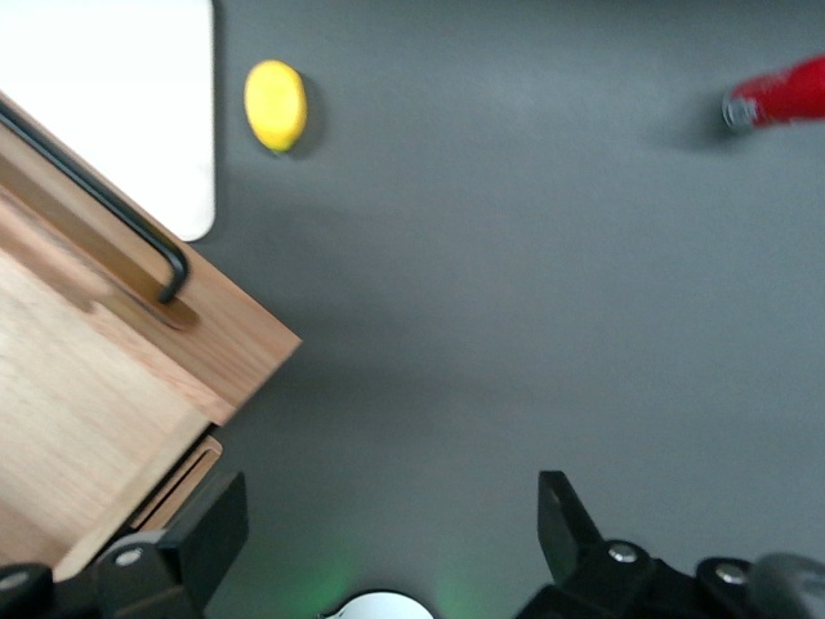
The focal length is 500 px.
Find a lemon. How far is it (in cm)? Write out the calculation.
Pixel: (273, 93)
Edge pixels: (275, 61), (275, 150)
Apparent size = 150 - 61 = 89 px
Actual size ~ 8.3 cm
Distance = focal length * actual size / apparent size = 500 * 8.3 / 89 = 46.6 cm
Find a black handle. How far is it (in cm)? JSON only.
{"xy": [21, 128], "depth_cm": 24.1}
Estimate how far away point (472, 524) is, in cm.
64.4
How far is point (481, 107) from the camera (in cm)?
51.4
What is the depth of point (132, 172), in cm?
53.7
